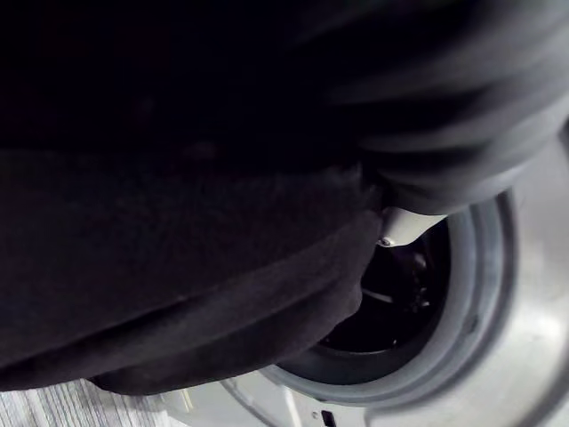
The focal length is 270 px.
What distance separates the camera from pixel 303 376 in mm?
311

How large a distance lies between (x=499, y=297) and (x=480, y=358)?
0.051 meters

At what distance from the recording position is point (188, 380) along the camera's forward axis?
106mm

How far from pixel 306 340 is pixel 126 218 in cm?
7.4

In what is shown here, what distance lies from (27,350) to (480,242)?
235 mm

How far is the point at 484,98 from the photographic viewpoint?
2.50 inches

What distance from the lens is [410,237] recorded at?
0.342 feet

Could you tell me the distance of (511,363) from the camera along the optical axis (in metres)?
0.189

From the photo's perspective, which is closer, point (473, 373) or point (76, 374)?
point (76, 374)

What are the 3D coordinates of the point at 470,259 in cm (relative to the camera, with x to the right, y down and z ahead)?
(13.0, 2.7, 19.6)

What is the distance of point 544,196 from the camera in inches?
6.33

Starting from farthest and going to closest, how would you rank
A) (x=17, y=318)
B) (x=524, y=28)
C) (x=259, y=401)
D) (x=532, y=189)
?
1. (x=259, y=401)
2. (x=532, y=189)
3. (x=17, y=318)
4. (x=524, y=28)

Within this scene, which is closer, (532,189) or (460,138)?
(460,138)

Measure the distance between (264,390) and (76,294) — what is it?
0.348 m

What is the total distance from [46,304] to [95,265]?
0.049ft

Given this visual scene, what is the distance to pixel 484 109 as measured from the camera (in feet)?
0.215

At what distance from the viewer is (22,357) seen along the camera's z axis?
6.9 cm

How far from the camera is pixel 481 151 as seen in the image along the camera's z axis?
0.066 m

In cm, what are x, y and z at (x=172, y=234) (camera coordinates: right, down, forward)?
(-3.1, 0.3, 7.0)

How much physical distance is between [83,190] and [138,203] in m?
0.014

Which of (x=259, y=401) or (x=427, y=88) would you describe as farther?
(x=259, y=401)

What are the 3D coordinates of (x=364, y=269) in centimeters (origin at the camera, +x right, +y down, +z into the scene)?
(2.7, 1.8, 10.0)

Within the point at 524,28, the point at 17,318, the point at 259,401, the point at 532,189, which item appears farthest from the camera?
the point at 259,401
